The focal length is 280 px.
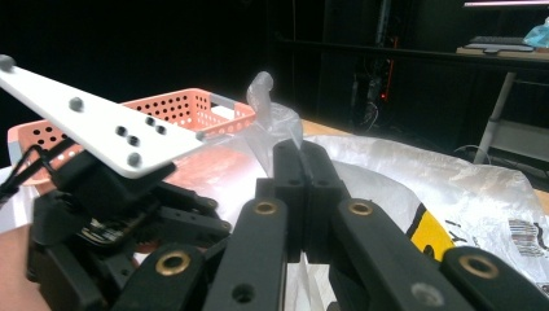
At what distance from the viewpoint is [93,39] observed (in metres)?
0.983

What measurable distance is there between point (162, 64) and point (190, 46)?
173mm

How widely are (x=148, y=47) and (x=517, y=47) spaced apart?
53.69 inches

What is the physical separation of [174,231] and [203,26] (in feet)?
4.444

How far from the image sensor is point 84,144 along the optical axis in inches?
4.91

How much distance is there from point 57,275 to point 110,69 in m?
1.134

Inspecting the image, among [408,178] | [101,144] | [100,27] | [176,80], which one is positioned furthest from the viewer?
[176,80]

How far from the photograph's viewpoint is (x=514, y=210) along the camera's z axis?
0.297 metres

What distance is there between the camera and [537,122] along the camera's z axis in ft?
4.033

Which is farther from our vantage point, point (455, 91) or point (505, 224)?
point (455, 91)

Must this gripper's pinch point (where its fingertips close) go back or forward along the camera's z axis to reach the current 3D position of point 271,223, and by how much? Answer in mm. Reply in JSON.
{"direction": "back", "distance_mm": 45}

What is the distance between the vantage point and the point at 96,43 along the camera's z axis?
993mm

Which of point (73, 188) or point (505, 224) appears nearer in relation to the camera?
point (73, 188)

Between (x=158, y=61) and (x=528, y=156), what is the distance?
171.8 centimetres

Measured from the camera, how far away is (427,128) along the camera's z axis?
5.552 ft

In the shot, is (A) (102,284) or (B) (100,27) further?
(B) (100,27)

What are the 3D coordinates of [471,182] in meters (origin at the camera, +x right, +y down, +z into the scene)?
(0.241, 0.033, 0.341)

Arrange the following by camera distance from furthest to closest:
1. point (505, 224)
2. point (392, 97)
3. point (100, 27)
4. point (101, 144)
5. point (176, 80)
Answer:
point (392, 97) → point (176, 80) → point (100, 27) → point (505, 224) → point (101, 144)

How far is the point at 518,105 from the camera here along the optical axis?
4.111 feet

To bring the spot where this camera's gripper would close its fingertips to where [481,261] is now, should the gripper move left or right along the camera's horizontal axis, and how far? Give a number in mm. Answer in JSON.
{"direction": "right", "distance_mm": 33}

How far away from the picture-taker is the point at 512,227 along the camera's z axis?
0.941 ft

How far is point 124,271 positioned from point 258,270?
0.116 meters

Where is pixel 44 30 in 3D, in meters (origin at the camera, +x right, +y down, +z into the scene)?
(-0.717, -0.390, 0.875)

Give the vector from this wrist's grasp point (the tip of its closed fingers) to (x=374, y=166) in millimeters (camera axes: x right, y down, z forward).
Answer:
(142, 10, 310)

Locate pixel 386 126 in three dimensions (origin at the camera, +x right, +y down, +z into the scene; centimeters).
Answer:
(76.8, -19.7, 192.0)

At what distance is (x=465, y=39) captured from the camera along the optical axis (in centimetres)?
152.0

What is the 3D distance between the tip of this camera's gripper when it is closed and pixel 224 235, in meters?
0.099
